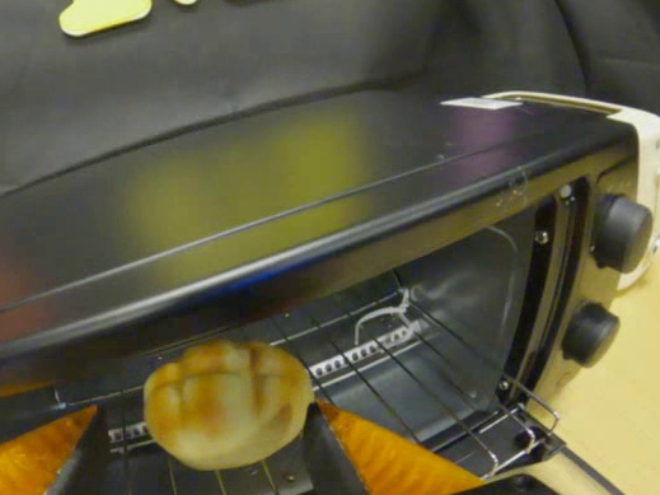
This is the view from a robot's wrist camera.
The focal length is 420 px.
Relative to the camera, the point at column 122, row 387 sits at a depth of 22.6 centimetres.
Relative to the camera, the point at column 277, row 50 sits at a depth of 46.5 centimetres.
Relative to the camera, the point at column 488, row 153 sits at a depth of 13.3 centimetres.
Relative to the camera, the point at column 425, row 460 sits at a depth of 10.5 centimetres.
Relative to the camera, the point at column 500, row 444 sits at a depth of 20.1 centimetres.
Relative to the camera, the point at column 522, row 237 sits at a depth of 17.7 centimetres.
